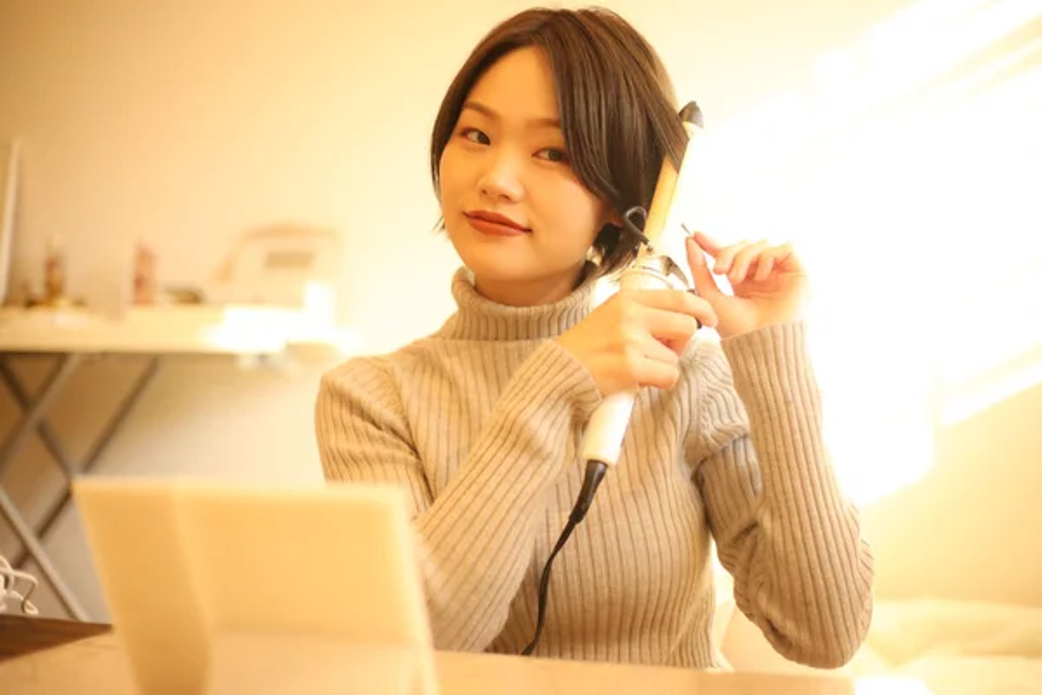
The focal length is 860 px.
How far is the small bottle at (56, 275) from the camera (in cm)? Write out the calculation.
Edges: (55, 236), (55, 305)
True size ≈ 16.5 cm
Apparent size = 305 - 236 = 69 px
Distance from the camera = focal length · true size / apparent size = 860 · 16.5 / 69 = 205.7 cm
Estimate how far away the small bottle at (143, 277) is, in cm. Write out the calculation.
Edges: (143, 243), (145, 305)
True size ≈ 14.2 cm
Apparent size = √((145 - 143)² + (305 - 243)²) = 62 px
Distance from the camera = focal length · true size / apparent size = 860 · 14.2 / 62 = 197.0 cm
